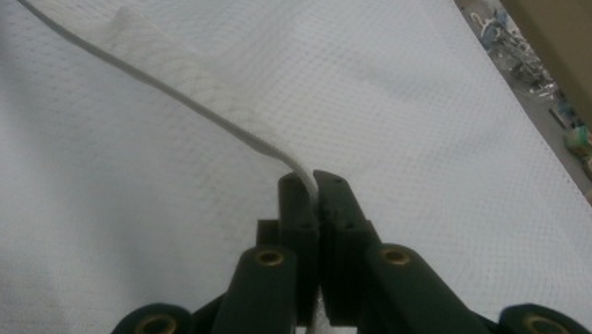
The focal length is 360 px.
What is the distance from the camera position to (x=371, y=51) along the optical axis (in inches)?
11.59

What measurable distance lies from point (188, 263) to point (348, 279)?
10.8 centimetres

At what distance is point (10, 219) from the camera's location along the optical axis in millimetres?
139

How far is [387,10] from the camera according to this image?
329 mm

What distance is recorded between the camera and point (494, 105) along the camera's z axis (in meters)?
0.349

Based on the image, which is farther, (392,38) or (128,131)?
(392,38)

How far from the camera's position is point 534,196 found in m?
0.320

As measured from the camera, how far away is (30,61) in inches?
6.57

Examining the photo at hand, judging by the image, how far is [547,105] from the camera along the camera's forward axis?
84.44 inches

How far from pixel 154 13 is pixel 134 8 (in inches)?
0.44

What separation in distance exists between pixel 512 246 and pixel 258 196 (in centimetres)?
21.0

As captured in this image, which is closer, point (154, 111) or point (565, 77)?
point (154, 111)

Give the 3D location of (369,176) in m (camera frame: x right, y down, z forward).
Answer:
(0.049, 0.007, 0.240)

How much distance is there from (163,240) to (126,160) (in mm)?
43

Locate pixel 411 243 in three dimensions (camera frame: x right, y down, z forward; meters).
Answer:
(0.075, 0.050, 0.233)

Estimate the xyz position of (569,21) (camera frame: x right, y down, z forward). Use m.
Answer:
(1.071, -0.568, 1.458)

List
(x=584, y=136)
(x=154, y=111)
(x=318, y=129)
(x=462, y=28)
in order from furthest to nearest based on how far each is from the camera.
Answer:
(x=584, y=136)
(x=462, y=28)
(x=318, y=129)
(x=154, y=111)

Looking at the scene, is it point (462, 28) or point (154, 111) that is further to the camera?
point (462, 28)

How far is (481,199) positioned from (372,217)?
113 millimetres

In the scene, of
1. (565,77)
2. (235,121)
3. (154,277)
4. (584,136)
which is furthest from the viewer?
(584,136)

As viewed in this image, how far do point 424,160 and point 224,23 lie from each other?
0.174m

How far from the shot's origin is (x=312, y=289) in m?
0.081

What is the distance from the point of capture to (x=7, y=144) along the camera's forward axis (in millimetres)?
150
